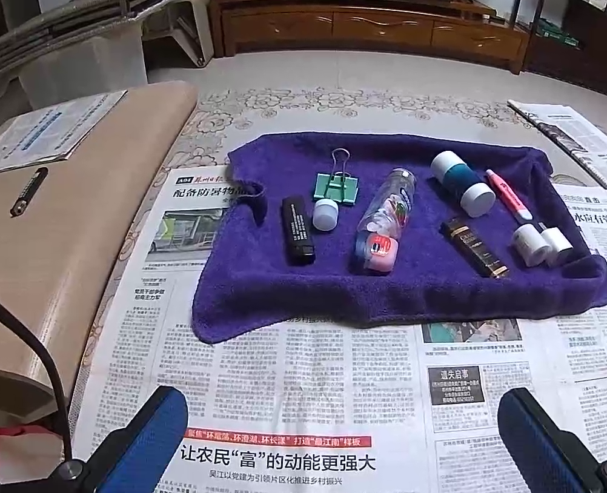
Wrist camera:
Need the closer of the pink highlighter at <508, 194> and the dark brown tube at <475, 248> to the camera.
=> dark brown tube
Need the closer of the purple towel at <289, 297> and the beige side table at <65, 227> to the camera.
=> purple towel
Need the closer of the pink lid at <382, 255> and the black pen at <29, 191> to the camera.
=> pink lid
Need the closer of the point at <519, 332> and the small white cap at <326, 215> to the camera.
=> point at <519, 332>
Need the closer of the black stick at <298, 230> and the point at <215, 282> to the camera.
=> point at <215, 282>
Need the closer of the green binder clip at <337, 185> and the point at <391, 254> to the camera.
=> point at <391, 254>
